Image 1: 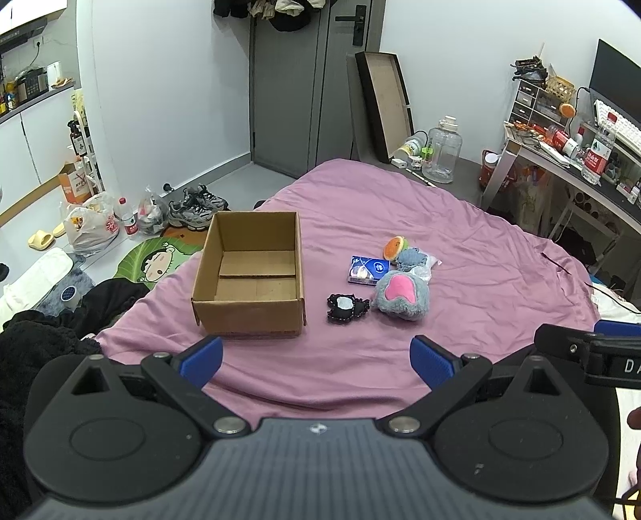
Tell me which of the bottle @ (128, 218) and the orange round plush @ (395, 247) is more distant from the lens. The bottle.
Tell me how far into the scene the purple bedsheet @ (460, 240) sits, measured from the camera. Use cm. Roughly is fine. Approx. 62 centimetres.
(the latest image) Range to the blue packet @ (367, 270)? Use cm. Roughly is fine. Approx. 51 centimetres.
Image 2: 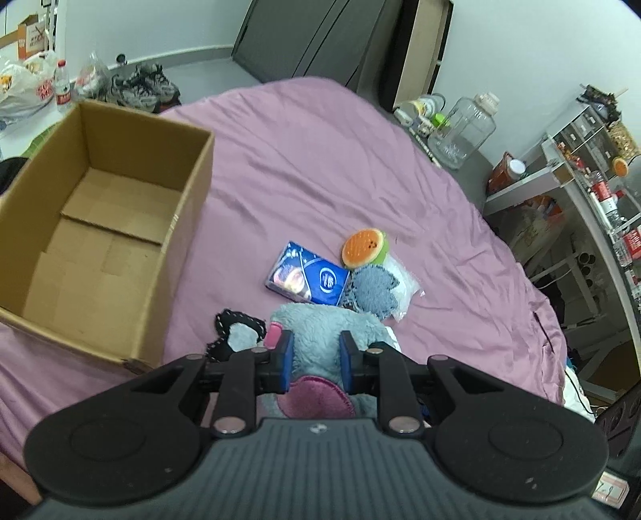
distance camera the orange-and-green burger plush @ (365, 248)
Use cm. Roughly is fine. Approx. 32 centimetres.
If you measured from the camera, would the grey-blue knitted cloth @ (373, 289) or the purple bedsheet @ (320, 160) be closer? The grey-blue knitted cloth.
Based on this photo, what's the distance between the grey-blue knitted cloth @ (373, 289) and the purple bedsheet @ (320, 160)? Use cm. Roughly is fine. Approx. 21 centimetres.
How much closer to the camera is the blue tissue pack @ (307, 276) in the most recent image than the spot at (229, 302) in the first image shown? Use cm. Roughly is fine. 8 centimetres.
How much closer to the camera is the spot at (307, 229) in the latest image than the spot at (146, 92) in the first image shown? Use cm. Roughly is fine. 65 centimetres.
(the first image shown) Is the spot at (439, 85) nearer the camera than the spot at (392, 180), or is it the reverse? The spot at (392, 180).
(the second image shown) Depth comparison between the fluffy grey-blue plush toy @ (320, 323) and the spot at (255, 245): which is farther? The spot at (255, 245).
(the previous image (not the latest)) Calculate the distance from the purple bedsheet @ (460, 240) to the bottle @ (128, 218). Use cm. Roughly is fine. Approx. 131 centimetres.
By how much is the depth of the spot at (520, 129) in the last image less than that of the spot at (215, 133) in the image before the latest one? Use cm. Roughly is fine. 72 centimetres.
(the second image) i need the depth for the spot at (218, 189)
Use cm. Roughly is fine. Approx. 31 centimetres.
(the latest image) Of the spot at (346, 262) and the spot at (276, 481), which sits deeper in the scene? The spot at (346, 262).
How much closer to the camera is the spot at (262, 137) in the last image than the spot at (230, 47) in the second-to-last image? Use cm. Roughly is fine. 83 centimetres.
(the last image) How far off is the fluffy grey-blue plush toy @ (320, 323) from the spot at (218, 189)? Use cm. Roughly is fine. Approx. 22 centimetres.
